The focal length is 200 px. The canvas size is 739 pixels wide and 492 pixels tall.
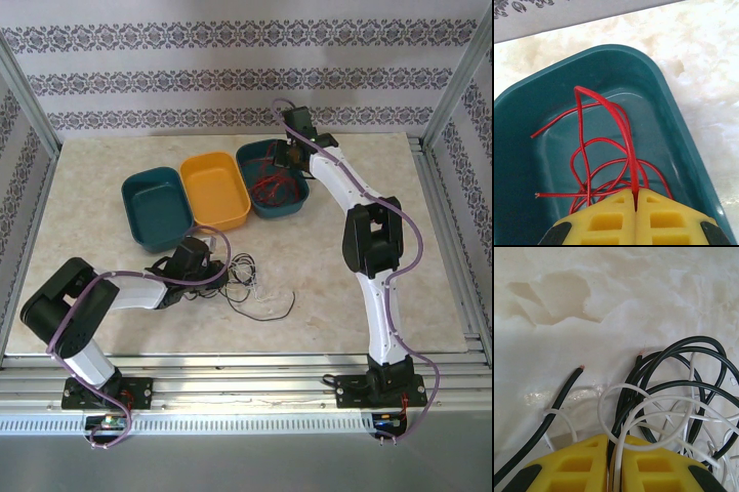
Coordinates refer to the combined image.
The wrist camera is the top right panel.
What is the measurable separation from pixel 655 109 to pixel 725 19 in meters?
0.13

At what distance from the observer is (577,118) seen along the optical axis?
22.7 centimetres

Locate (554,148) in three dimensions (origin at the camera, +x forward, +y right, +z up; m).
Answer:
(0.226, -0.068, -0.029)

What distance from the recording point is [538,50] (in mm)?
268

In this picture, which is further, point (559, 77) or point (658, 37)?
point (658, 37)

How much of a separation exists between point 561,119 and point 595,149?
0.177ft

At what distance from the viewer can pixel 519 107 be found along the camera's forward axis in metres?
0.19

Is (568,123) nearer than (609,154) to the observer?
No

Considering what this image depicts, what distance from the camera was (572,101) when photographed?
222 millimetres

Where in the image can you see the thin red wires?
(629, 137)

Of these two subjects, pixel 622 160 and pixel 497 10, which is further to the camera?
pixel 497 10

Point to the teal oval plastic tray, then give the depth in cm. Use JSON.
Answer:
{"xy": [505, 107], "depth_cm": 18.6}

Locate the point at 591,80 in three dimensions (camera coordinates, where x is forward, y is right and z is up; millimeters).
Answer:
(197, -24, 40)

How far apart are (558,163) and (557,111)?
56 mm

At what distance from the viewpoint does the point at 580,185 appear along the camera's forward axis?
209 mm

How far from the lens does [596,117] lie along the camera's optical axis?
0.22 m

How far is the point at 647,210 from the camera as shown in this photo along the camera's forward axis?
0.231ft

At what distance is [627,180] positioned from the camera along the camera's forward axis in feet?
0.64

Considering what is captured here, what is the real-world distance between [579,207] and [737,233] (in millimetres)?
147
